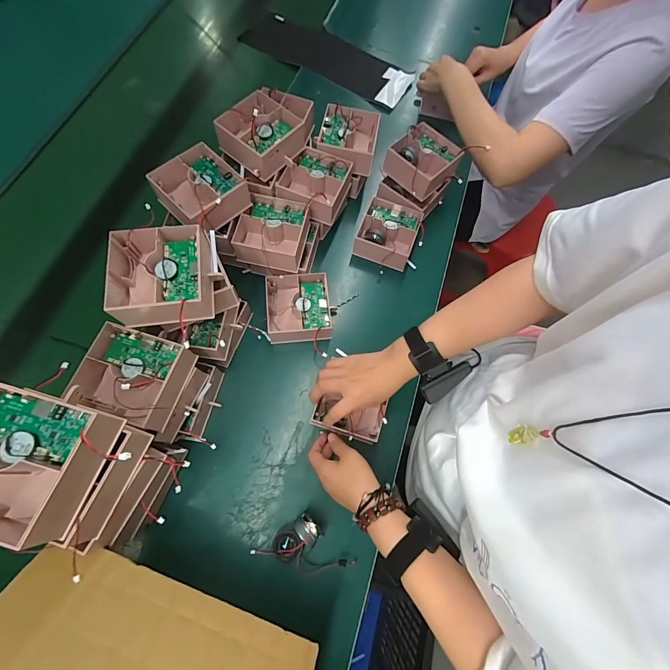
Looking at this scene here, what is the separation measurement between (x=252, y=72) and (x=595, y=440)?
1.00 meters

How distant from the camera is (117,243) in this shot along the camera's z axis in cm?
37.9

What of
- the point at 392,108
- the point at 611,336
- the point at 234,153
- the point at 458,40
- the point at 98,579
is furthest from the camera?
the point at 458,40

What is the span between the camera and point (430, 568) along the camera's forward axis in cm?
32.0

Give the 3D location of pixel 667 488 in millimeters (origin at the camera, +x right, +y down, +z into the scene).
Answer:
(164, 76, 165)

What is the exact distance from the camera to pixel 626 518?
174mm

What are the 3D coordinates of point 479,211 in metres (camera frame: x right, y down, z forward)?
(0.364, -0.311, 0.839)

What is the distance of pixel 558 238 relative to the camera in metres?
0.31

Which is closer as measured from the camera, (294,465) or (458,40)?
(294,465)

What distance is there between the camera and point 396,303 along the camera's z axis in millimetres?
598

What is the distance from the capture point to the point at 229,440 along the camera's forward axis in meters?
0.49

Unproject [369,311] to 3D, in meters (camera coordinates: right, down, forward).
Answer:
(0.061, -0.041, 0.582)

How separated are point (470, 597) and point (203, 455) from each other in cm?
36.5

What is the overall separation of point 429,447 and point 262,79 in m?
0.92

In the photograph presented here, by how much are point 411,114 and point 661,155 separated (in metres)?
1.70

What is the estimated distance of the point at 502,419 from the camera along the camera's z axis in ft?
1.03

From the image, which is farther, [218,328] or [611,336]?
[218,328]

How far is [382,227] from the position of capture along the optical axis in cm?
58.2

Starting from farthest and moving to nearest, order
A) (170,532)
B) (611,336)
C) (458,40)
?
(458,40) > (170,532) > (611,336)

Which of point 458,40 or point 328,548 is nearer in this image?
point 328,548

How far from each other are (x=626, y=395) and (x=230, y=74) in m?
1.02

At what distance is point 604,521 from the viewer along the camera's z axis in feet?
0.60

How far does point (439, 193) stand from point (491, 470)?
50.2 cm
